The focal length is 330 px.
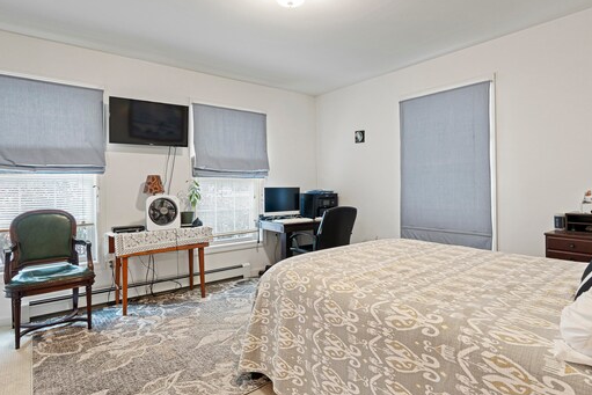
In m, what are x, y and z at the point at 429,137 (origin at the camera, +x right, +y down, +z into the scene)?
(1.53, -0.69, 3.73)

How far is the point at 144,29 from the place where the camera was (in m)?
3.00

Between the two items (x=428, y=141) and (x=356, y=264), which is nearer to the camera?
(x=356, y=264)

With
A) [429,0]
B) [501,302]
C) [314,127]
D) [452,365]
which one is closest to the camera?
[452,365]

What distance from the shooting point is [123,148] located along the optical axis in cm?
365

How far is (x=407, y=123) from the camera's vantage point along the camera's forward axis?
3946 millimetres

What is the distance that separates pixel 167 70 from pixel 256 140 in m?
1.38

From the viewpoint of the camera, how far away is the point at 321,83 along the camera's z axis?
15.2 feet

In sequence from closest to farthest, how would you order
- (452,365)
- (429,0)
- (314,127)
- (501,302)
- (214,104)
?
(452,365) < (501,302) < (429,0) < (214,104) < (314,127)

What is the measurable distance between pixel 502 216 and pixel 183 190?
3.48 m

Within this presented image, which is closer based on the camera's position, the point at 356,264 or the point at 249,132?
the point at 356,264

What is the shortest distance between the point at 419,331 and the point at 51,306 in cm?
351

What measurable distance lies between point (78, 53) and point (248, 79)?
1.89m

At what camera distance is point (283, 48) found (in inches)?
134

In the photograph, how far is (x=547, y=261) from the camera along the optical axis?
6.63 feet

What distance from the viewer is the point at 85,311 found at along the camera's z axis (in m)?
3.33

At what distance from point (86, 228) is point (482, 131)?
13.8ft

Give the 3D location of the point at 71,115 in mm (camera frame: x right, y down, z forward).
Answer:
(-2224, -823, 3337)

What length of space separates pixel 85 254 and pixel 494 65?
14.9 feet

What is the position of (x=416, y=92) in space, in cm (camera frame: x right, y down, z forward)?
(143, -125, 384)

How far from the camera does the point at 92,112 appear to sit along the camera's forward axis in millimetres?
3442

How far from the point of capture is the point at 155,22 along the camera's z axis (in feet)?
9.41

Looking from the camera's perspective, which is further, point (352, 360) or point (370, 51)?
point (370, 51)
